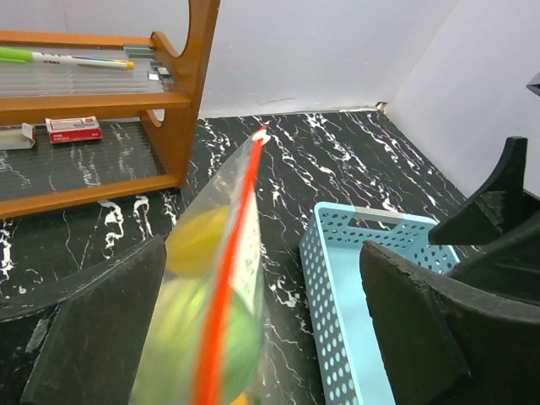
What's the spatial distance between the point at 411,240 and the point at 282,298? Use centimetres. 23.0
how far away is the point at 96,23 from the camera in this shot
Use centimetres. 45.5
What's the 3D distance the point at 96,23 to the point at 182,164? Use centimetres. 23.3
